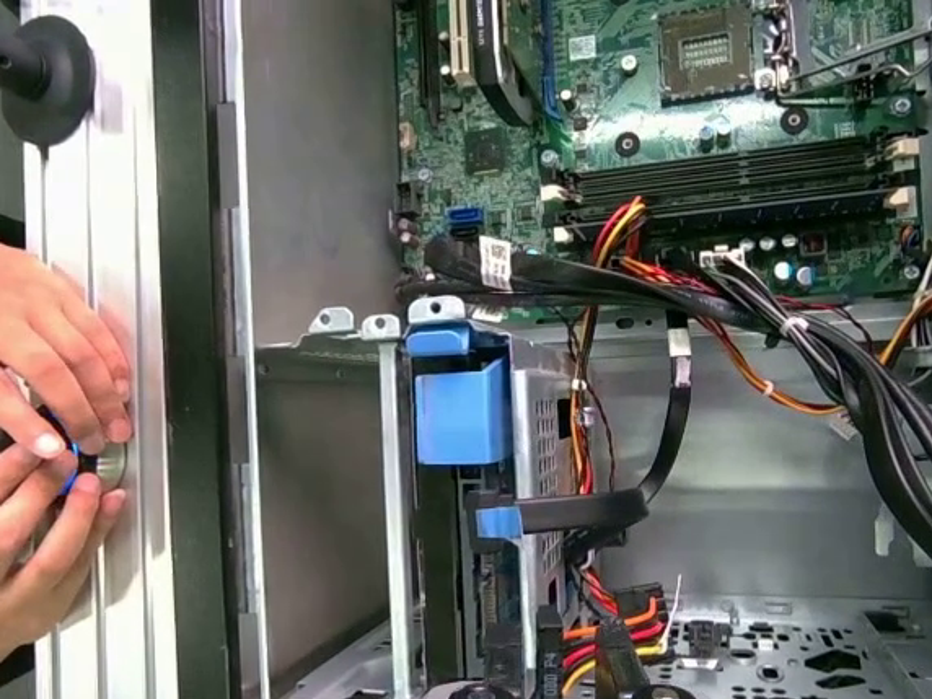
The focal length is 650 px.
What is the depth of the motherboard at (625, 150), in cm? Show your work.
Actual size ~ 24.0 cm
Endpoints: (400, 150), (918, 150)
Apparent size = 918 - 400 = 518 px
Depth = focal length * actual size / apparent size = 650 * 24.0 / 518 = 30.1 cm
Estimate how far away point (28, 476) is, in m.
0.363
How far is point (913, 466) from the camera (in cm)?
18.6
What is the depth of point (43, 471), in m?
0.367
